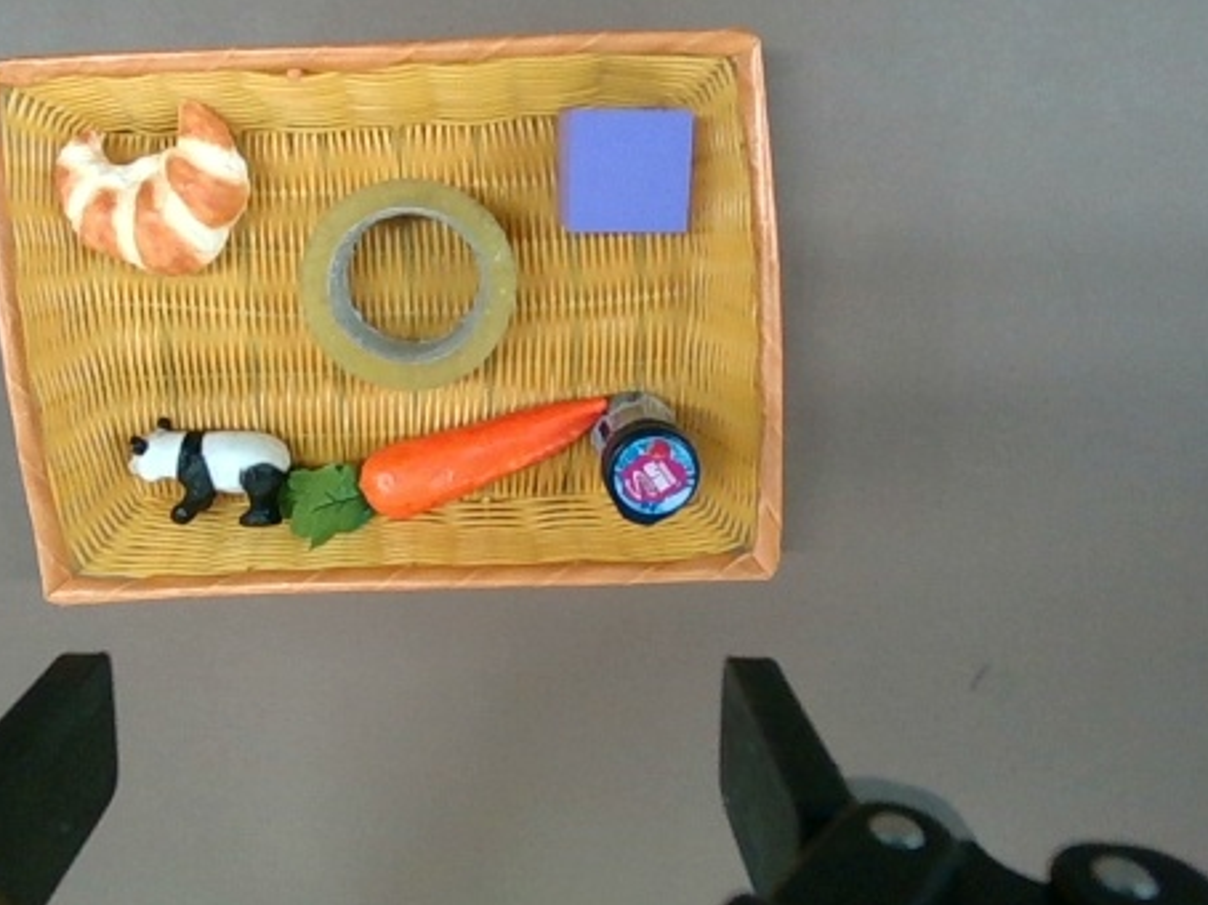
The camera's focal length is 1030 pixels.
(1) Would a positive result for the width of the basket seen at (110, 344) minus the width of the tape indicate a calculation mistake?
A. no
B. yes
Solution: A. no
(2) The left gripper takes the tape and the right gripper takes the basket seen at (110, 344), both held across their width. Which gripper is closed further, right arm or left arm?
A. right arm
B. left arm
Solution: B. left arm
